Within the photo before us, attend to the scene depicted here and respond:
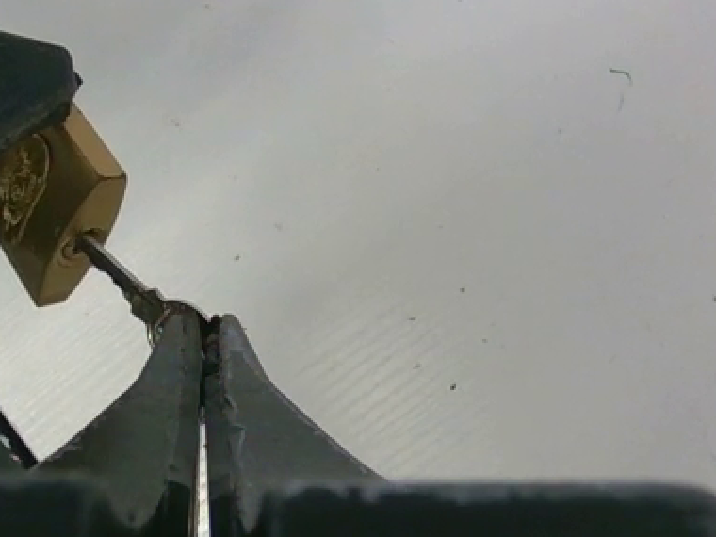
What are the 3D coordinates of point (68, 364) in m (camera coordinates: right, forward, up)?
(-0.130, 0.353, -0.044)

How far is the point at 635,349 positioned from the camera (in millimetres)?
374

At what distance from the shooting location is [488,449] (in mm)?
370

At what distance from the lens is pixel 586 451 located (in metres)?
0.374

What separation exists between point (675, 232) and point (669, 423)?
0.081 meters

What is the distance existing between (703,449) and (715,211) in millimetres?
101

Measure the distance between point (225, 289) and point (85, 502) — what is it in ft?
1.070

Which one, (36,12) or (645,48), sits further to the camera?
(645,48)

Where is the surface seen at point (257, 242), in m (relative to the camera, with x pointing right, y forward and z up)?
(-0.045, 0.358, 0.012)

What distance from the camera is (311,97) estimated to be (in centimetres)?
35.8

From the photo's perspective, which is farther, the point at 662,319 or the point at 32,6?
the point at 662,319

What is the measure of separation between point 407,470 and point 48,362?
167 mm

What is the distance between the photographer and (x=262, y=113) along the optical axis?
1.170ft

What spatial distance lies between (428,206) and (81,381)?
17.2 centimetres

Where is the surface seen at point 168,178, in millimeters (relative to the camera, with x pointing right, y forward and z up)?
(-85, 354, 40)

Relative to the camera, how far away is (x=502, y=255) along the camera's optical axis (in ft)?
1.206

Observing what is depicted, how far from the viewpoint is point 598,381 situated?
37.3cm

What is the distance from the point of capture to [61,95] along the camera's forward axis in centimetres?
14.8

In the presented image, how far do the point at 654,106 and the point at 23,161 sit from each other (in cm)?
29.5

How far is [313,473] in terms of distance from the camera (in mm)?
79
